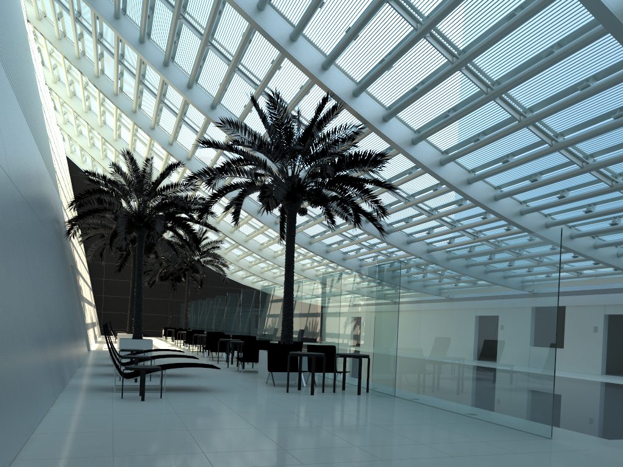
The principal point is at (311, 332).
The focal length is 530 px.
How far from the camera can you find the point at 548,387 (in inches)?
264

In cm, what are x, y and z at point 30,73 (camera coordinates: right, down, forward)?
(-881, -811, 1662)

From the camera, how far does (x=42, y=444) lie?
519cm

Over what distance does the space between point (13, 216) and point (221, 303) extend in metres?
18.9

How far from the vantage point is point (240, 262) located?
36704mm

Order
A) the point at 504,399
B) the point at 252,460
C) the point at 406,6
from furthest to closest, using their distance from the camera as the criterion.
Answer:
the point at 406,6 > the point at 504,399 > the point at 252,460

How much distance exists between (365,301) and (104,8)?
13.1m

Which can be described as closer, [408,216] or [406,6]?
[406,6]

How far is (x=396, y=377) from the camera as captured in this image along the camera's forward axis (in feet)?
33.7

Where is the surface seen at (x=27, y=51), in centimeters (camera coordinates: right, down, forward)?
(-934, -924, 1745)

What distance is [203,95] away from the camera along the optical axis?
1766 centimetres

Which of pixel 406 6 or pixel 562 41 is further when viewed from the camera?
pixel 406 6

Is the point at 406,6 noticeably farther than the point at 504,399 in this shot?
Yes

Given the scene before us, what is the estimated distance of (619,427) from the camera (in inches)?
319

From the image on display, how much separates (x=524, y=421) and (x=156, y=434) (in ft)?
15.4

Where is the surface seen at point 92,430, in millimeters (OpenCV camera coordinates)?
(-2437, 1100, 5911)

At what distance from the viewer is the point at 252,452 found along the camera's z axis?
5230 millimetres

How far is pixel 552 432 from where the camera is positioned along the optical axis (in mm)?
7290

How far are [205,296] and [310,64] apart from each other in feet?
103

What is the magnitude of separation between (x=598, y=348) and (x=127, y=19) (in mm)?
19842

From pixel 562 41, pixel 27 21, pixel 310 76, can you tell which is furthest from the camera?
pixel 27 21

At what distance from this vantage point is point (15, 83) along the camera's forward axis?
11.2 metres

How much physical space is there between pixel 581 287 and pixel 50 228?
18.6m
